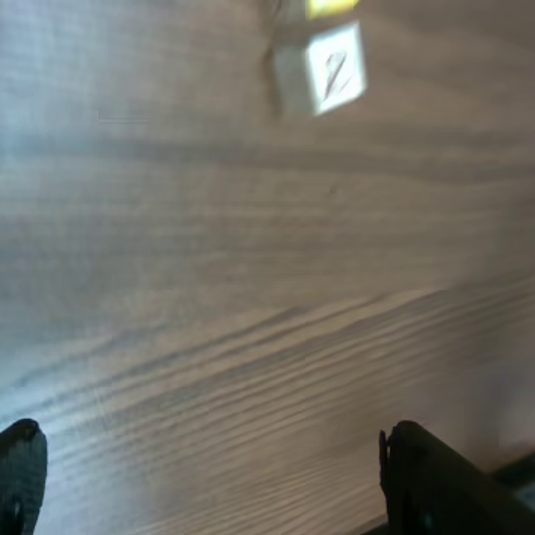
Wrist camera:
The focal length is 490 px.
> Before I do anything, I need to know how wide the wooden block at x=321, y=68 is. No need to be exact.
Roughly 4 centimetres.
